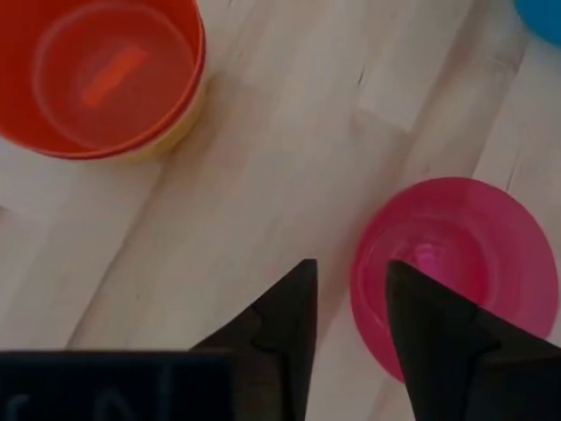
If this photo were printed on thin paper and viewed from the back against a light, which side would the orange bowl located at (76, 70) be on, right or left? right
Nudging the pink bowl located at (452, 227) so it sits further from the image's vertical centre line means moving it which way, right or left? right
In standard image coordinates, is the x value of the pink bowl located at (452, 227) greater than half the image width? yes
